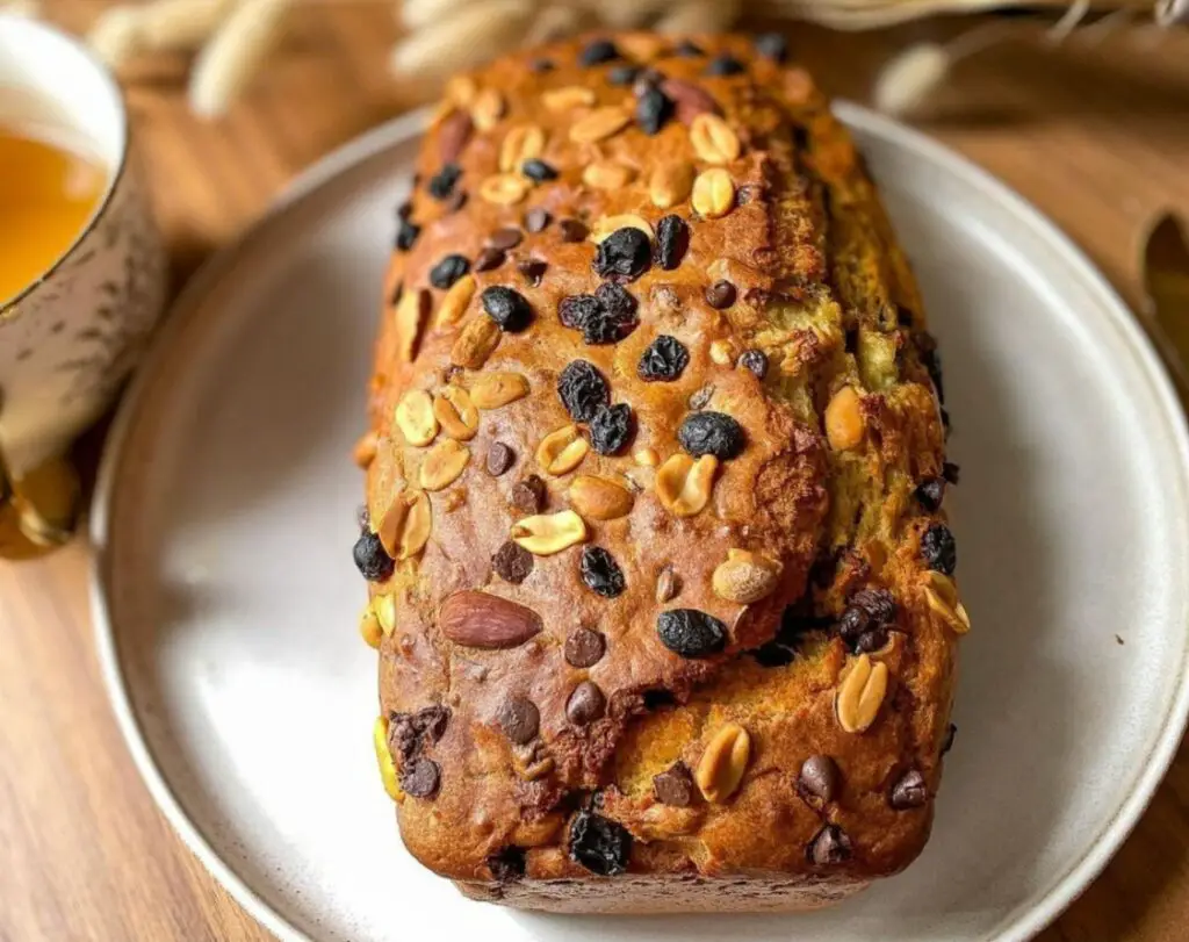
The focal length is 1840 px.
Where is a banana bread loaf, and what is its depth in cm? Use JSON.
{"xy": [657, 491], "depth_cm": 38.3}
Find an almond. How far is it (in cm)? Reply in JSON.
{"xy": [487, 621], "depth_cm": 38.1}
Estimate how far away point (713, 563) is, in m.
0.377
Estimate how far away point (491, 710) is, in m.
0.378
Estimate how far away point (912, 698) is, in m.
0.380
